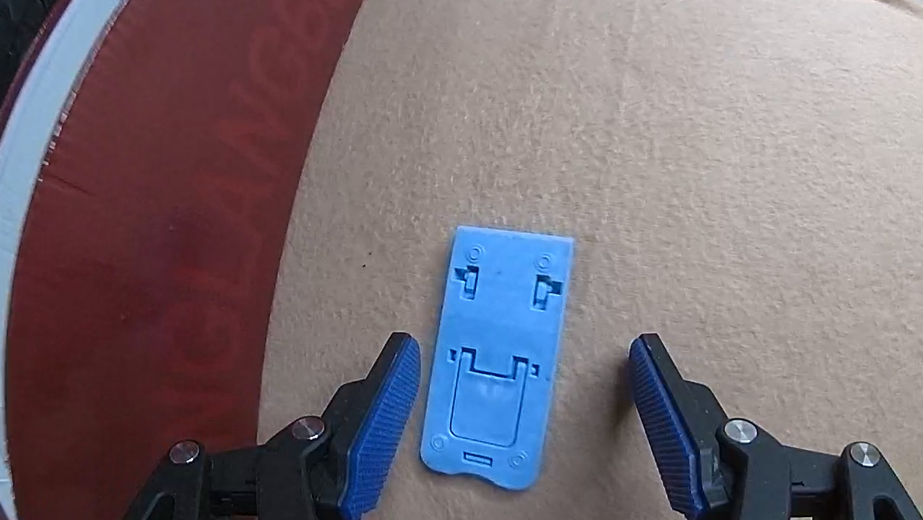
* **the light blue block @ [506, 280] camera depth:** 5.2 in.
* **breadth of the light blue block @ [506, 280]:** 1.5 in.
